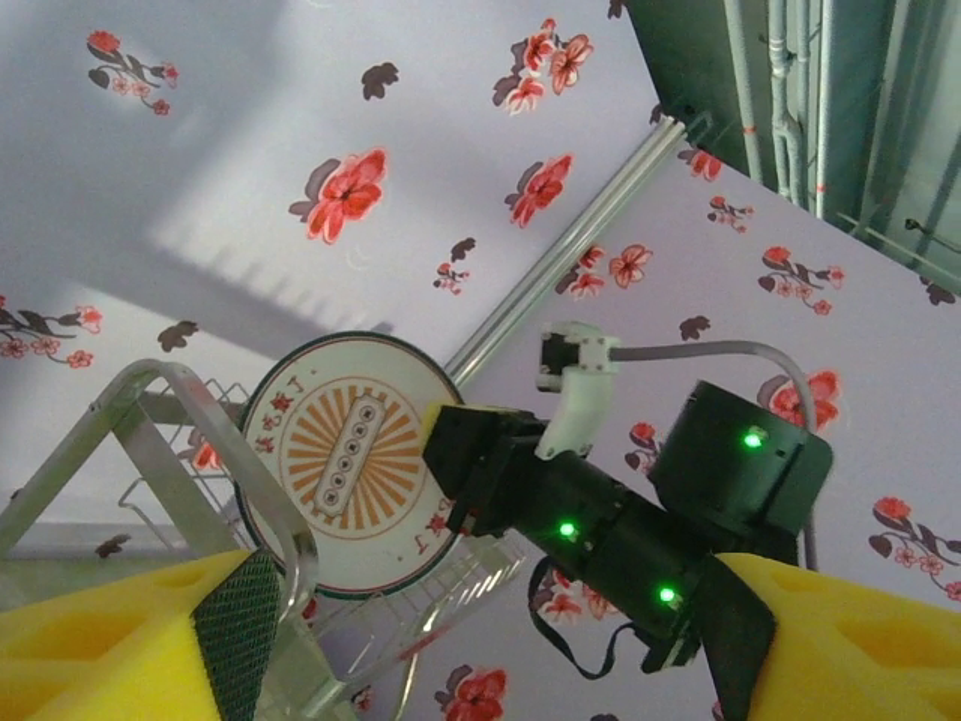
### How far is the fingertip position from the dish rack at [143, 397], in m?
0.391 m

